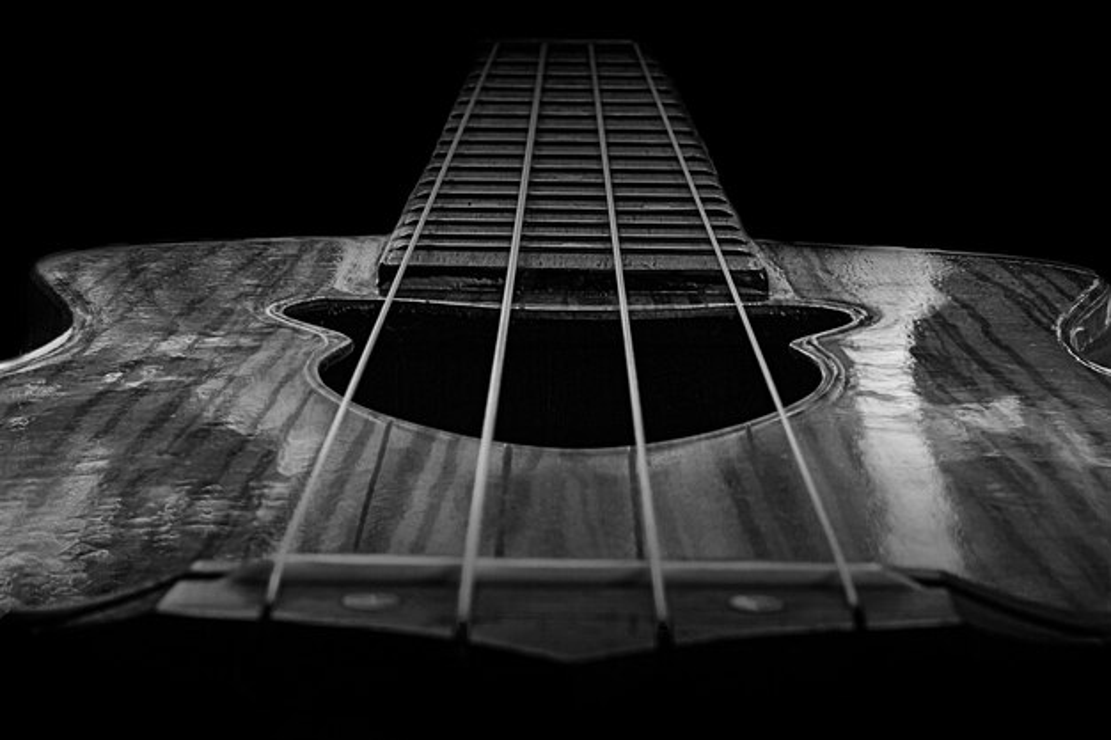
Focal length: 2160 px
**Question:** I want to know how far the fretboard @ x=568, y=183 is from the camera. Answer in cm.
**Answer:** 34.3

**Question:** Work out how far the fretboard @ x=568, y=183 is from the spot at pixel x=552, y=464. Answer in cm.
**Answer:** 12.0

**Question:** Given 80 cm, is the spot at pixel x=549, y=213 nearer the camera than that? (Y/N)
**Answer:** Y

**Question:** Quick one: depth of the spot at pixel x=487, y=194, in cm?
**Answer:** 33.7

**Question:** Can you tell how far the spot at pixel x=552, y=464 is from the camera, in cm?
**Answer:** 23.0

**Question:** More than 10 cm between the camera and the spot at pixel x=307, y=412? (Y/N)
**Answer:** Y

